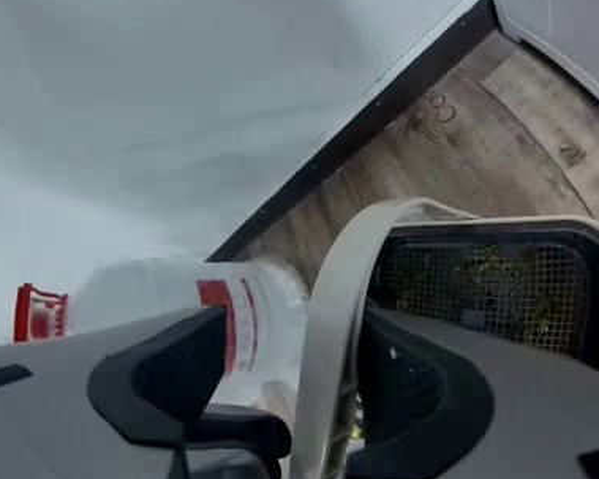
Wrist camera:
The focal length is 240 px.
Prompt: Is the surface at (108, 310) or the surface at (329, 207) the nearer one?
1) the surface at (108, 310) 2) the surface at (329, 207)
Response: 1) the surface at (108, 310)

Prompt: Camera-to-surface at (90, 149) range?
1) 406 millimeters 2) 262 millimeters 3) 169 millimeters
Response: 2) 262 millimeters

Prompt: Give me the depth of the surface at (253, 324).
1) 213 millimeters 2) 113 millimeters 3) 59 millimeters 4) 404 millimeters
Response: 4) 404 millimeters

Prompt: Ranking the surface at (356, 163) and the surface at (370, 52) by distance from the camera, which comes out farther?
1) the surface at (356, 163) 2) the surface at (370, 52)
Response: 1) the surface at (356, 163)

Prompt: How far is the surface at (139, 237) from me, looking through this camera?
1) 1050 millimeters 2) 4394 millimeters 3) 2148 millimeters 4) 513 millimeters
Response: 4) 513 millimeters

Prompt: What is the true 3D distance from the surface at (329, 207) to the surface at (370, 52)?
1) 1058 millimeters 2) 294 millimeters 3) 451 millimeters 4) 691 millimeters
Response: 2) 294 millimeters

